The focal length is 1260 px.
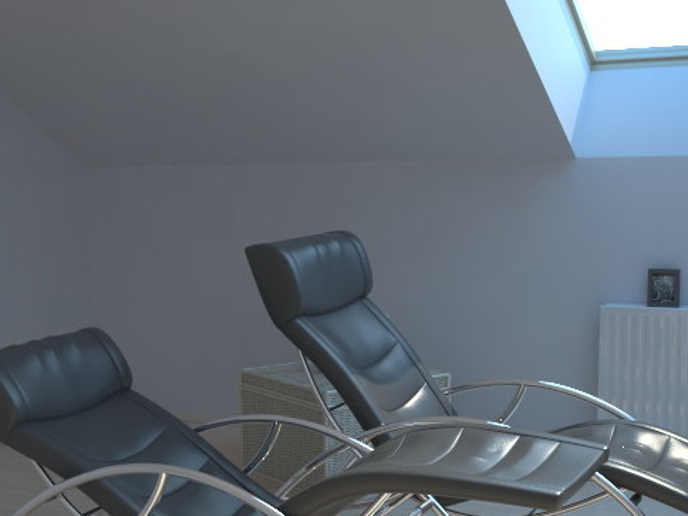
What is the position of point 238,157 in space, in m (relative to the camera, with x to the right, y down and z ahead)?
(-0.59, -0.56, 7.02)

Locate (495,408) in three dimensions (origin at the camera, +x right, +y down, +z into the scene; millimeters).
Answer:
(781, 786, 6638)

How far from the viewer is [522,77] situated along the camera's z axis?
18.8ft

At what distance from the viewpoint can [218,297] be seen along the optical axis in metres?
7.24

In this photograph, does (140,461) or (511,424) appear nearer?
(140,461)

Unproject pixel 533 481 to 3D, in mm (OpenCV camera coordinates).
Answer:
(511, 605, 3455)

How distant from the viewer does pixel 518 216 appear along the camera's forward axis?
256 inches

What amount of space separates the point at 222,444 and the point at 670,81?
9.57ft

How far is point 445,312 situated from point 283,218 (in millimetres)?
1052

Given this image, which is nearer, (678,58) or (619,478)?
(619,478)

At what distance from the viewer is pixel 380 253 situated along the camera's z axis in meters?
6.82

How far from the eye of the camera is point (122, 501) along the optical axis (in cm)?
386

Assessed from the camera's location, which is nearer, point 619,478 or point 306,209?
point 619,478

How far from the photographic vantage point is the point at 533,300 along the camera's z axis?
6.51 metres

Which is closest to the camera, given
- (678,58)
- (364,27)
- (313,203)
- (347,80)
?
(364,27)

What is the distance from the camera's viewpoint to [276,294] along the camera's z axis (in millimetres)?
4624

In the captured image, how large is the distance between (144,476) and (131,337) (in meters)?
3.45

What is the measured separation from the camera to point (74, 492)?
583 centimetres

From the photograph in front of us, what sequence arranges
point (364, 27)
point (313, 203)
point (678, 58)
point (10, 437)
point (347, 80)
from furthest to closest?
point (313, 203) → point (678, 58) → point (347, 80) → point (364, 27) → point (10, 437)

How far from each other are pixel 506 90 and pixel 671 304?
132 cm

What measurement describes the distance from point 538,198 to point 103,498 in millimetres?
3273

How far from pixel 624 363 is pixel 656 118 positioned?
118cm

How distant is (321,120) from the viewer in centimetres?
644
